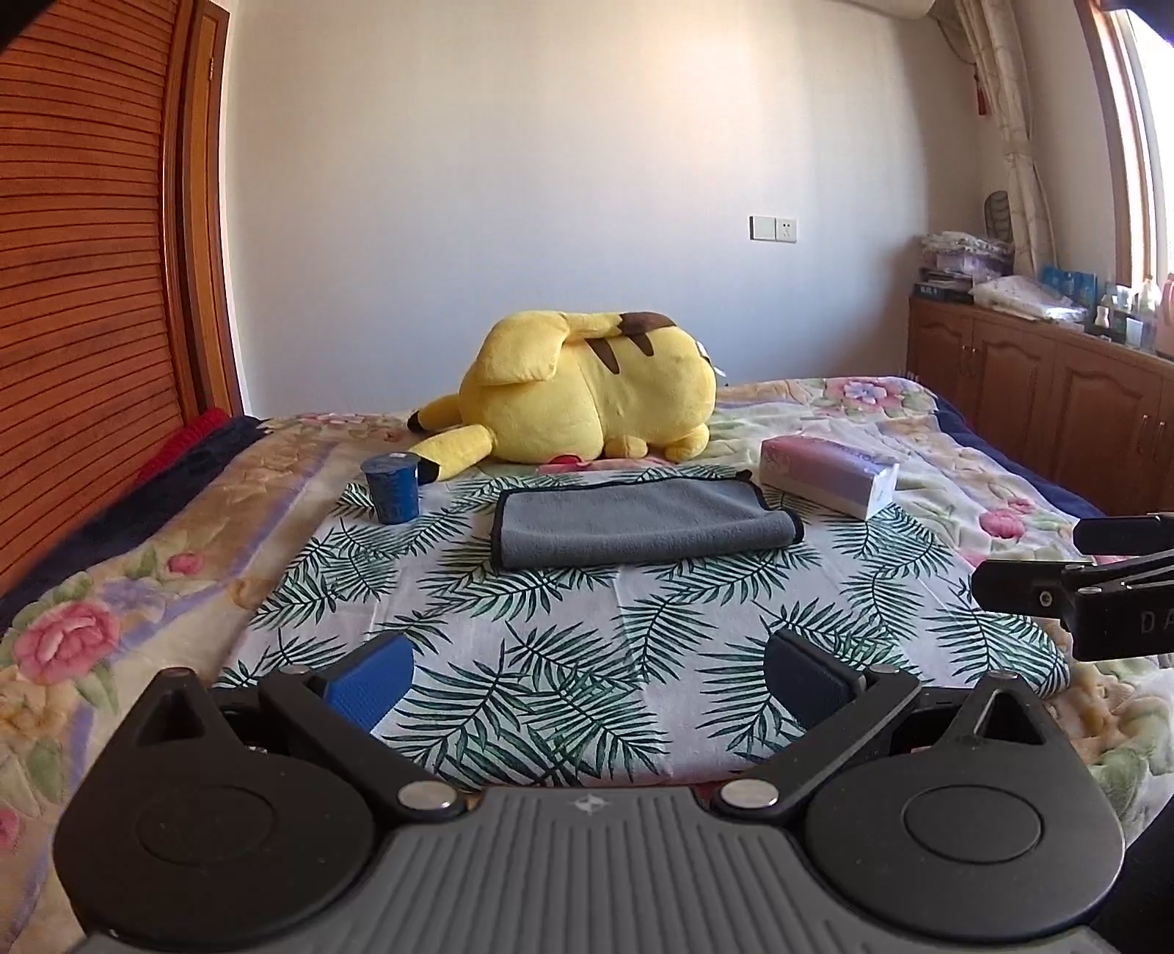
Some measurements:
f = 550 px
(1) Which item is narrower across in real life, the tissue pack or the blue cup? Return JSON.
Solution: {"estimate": "blue cup"}
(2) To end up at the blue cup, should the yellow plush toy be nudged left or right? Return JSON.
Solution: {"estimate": "left"}
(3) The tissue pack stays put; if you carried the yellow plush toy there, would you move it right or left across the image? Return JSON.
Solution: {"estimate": "right"}
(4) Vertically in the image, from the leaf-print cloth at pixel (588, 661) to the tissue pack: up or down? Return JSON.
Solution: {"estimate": "up"}
